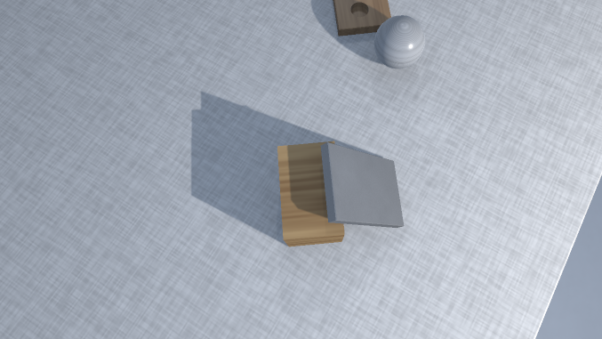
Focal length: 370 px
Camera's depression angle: 71 deg
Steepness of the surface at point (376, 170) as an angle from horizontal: 44 deg
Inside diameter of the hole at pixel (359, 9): 1.6 cm
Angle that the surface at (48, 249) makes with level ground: 0 deg
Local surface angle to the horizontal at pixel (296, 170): 0 deg
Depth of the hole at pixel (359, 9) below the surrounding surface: 0.5 cm
